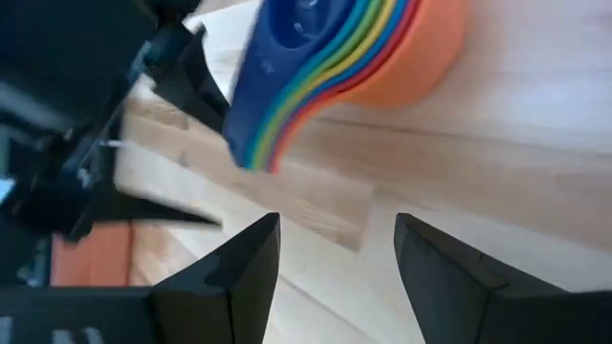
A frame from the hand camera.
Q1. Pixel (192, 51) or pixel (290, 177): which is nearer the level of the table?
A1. pixel (290, 177)

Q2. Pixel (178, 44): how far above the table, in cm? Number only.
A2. 9.1

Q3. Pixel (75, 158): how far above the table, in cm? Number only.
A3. 13.5

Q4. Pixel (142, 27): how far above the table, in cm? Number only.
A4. 12.6

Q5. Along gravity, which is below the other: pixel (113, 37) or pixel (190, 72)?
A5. pixel (190, 72)

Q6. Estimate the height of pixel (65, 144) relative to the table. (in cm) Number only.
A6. 13.8

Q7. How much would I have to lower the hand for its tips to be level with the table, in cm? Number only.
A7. 7.5

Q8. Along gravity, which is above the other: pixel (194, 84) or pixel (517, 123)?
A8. pixel (194, 84)

